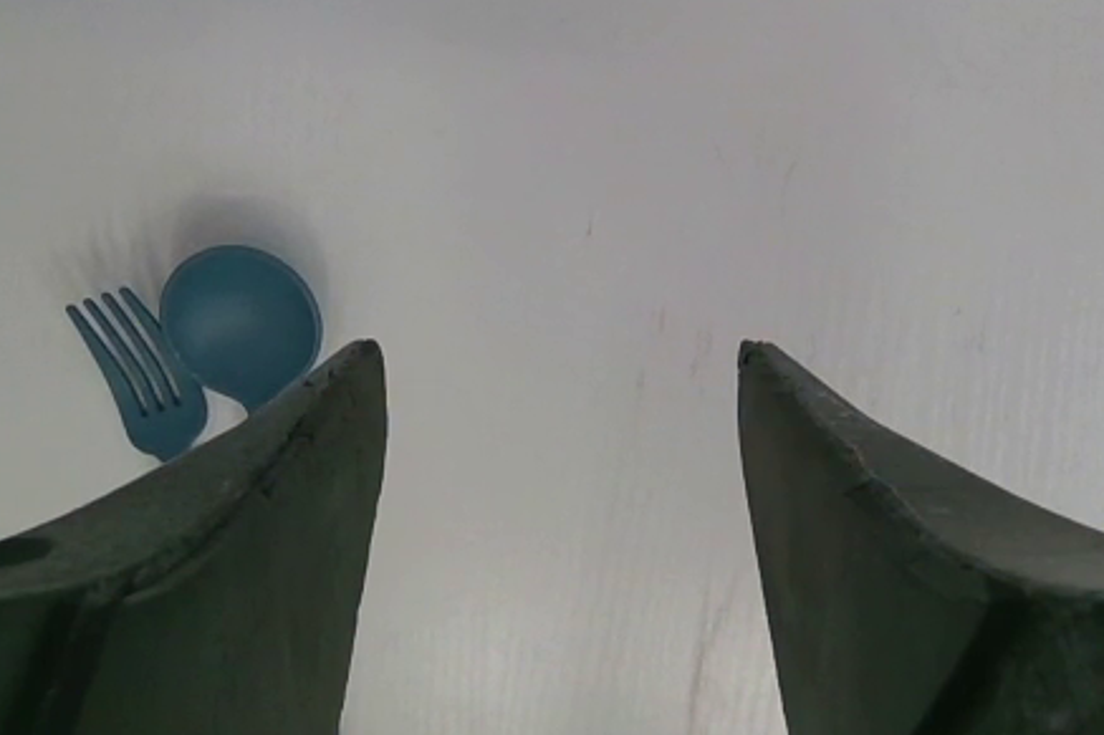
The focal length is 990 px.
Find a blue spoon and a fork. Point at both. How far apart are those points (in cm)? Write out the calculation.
Blue spoon: pixel (243, 327), depth: about 25.7 cm
Fork: pixel (157, 397), depth: about 26.8 cm
Difference across the image: about 3.4 cm
Depth difference = 26.8 - 25.7 = 1.1 cm
Distance = sqrt(difference across the image^2 + depth difference^2) = sqrt(3.4^2 + 1.1^2) = 3.6 cm
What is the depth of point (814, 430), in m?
0.105
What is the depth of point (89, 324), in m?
0.259
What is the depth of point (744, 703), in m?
0.283
